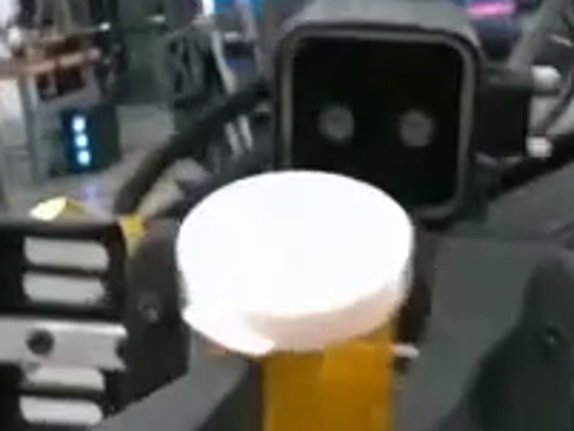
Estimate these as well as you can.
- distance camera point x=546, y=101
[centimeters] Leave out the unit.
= 23.2
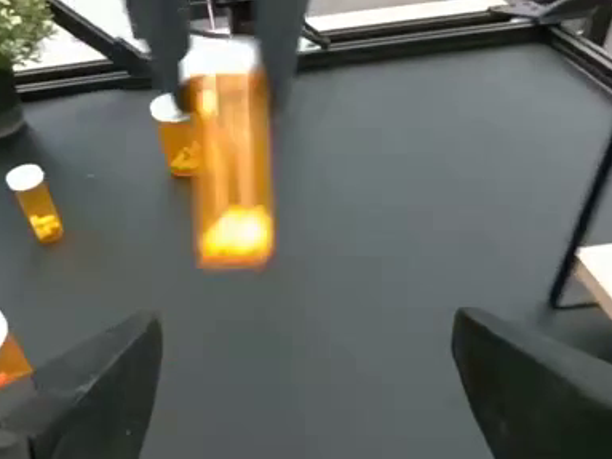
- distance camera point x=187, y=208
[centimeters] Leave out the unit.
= 44.6
